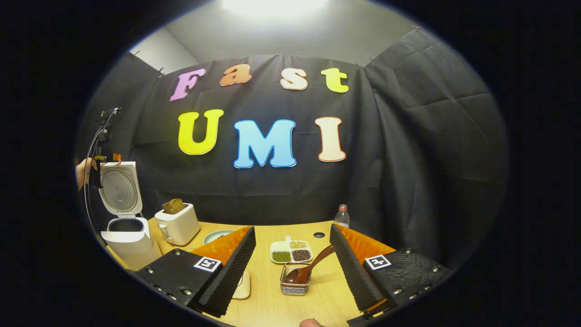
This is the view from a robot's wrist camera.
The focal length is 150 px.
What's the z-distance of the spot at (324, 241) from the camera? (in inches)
Around 20.5 inches.
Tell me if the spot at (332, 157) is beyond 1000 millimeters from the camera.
No.
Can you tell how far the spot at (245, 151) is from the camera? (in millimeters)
Around 751 millimeters.
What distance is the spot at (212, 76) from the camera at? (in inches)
Around 28.9 inches.
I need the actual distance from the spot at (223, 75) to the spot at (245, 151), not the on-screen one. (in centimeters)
Around 67.7 centimeters.
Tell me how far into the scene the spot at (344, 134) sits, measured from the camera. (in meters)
Around 0.817 meters.
